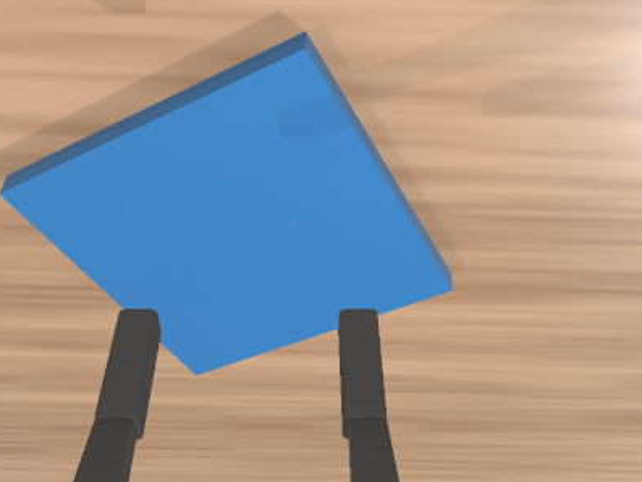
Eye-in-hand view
Operator: What's the camera depth reading for the tile at (236, 211)?
Robot: 18.0 centimetres.
Operator: Distance from camera: which is greater, pixel (193, 115) or pixel (561, 191)?
Robot: Pixel (561, 191).
Operator: How far apart are the tile at (236, 211) and pixel (561, 191) in real space, point to point?
Robot: 7.9 centimetres.
Operator: how far apart pixel (193, 115) and pixel (209, 202)
Robot: 2.5 centimetres.
Operator: What's the distance from my viewpoint to pixel (101, 230)?
Robot: 18.4 centimetres.
